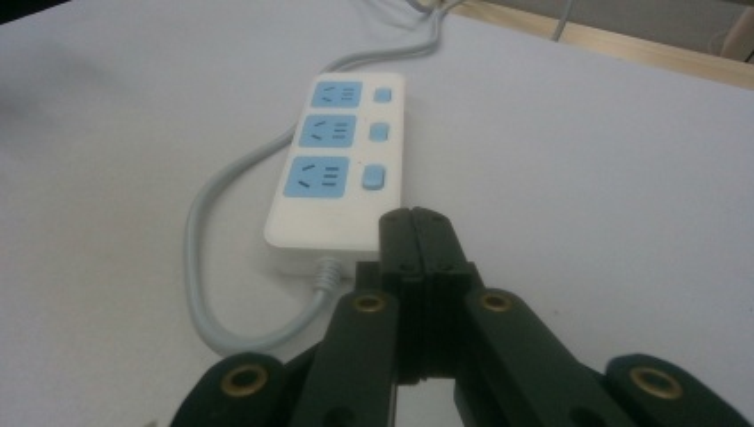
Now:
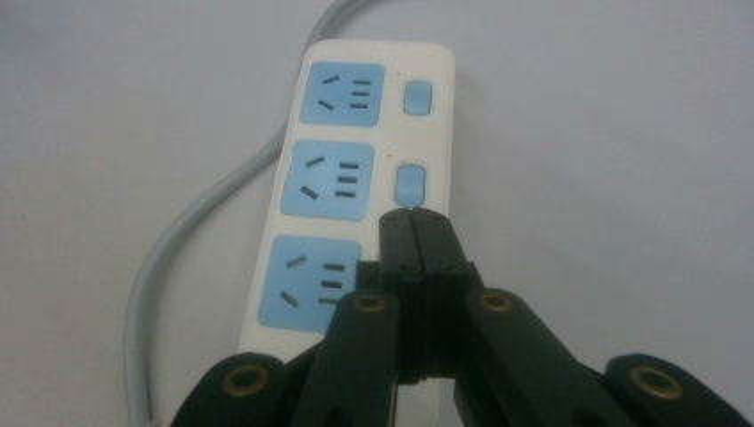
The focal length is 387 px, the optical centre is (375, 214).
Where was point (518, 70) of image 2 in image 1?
[448, 95]
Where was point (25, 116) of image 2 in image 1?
[117, 127]
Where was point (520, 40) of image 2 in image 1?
[449, 81]
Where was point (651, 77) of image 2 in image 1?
[532, 97]
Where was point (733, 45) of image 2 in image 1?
[579, 82]
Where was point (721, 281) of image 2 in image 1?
[584, 192]
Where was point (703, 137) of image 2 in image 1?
[566, 124]
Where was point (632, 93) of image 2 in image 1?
[520, 104]
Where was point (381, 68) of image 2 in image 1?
[360, 83]
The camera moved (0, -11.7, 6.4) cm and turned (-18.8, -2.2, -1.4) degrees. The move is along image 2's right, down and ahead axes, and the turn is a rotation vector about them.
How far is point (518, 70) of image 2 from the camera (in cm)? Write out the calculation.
In image 1: (448, 95)
Lens distortion: small
Without the rotation = (448, 95) rotated by (18.8, 2.2, 1.4) degrees = (483, -66)
Shift in y = -66 - 70 = -136 px
Pixels from centre = -66 - 214 = -280 px
Depth = (focal length * move down - pixels from centre * move ahead) / shift = (387 * (-11.7) - (-280) * 6.4) / (-136) = (-4527.9 - (-1792)) / (-136) = -2735.9 / (-136) = 20.1 cm
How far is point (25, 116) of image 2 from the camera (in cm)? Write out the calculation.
In image 1: (117, 127)
Lens distortion: small
Without the rotation = (117, 127) rotated by (18.8, 2.2, 1.4) degrees = (107, -26)
Shift in y = -26 - 116 = -142 px
Pixels from centre = -26 - 214 = -240 px
Depth = (focal length * move down - pixels from centre * move ahead) / shift = (387 * (-11.7) - (-240) * 6.4) / (-142) = (-4527.9 - (-1536)) / (-142) = -2991.9 / (-142) = 21.1 cm
